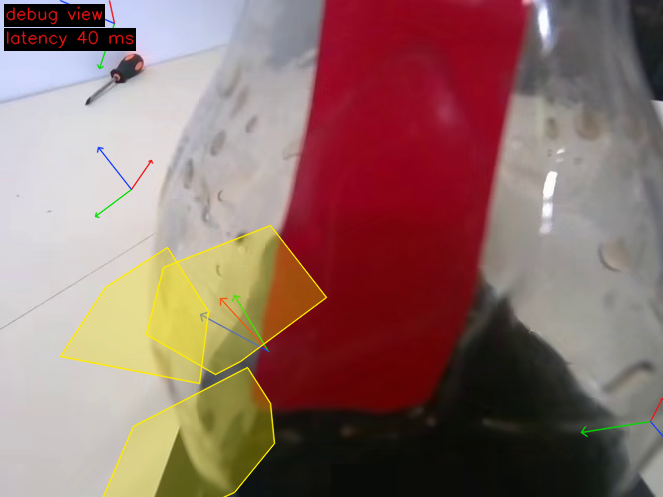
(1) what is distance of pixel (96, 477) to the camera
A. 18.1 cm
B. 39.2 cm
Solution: A
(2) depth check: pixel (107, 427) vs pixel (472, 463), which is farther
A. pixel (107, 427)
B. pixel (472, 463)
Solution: A
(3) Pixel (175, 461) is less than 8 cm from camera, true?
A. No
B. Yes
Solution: B
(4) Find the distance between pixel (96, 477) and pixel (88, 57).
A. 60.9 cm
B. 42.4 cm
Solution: A
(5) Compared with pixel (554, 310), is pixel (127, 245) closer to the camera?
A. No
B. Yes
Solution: A
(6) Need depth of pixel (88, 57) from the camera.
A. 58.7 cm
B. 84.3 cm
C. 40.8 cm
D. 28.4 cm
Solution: A
